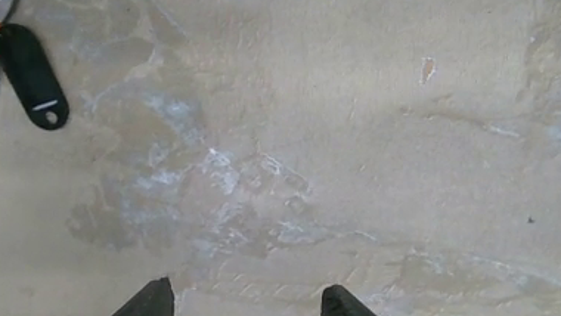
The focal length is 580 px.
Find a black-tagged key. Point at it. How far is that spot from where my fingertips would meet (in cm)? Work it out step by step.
Where the fingertips would meet: pixel (243, 301), depth ≈ 15.0 cm
Black-tagged key: pixel (19, 50), depth ≈ 24.9 cm
Forward = object depth - fingertip depth = 24.9 - 15.0 = 9.9 cm
Right of the fingertips ≈ -9.7 cm
Down from the fingertips ≈ -9.7 cm
Total distance = √(forward² + right² + down²) = √(9.9² + (-9.7)² + (-9.7)²) = 16.9 cm
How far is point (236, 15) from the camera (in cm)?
22.3
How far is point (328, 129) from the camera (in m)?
0.234
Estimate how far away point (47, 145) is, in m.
0.274
